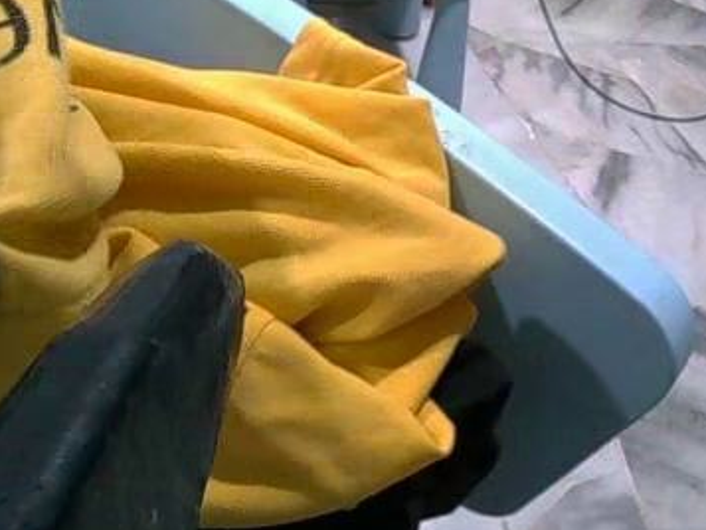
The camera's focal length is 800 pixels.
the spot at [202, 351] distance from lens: 8.7 cm
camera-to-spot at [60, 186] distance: 16.0 cm
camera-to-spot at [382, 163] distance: 30.6 cm
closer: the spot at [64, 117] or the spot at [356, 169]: the spot at [64, 117]
